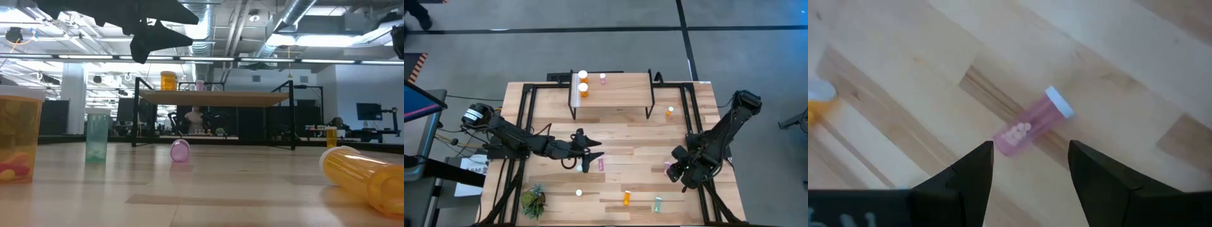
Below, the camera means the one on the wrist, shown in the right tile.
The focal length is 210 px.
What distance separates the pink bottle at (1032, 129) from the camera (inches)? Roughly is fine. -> 7in
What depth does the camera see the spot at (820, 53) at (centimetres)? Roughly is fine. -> 22cm
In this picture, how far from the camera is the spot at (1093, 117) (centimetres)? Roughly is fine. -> 16cm
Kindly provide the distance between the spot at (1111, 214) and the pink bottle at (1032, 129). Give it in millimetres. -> 109mm
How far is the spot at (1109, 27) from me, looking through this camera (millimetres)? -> 153mm
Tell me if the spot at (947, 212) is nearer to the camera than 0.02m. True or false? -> false
